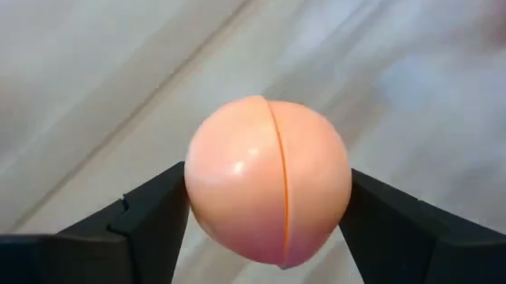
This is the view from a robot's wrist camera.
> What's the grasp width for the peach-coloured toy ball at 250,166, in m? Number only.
0.049
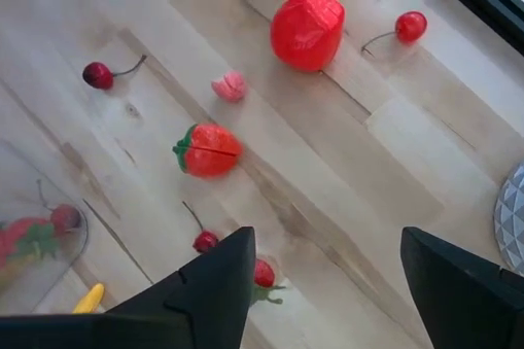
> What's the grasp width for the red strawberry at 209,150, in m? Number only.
0.045
